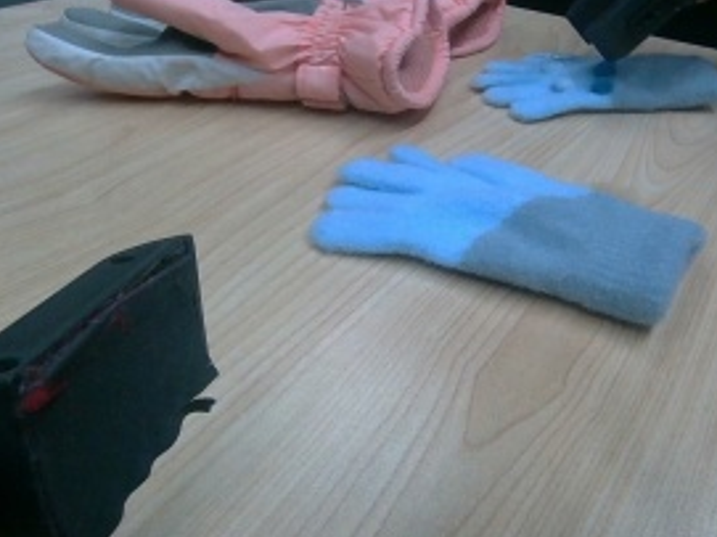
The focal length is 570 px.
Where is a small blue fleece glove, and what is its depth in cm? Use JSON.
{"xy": [469, 212], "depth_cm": 20.4}
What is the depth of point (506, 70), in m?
0.336
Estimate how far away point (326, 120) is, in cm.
28.9
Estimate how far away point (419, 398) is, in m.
0.155
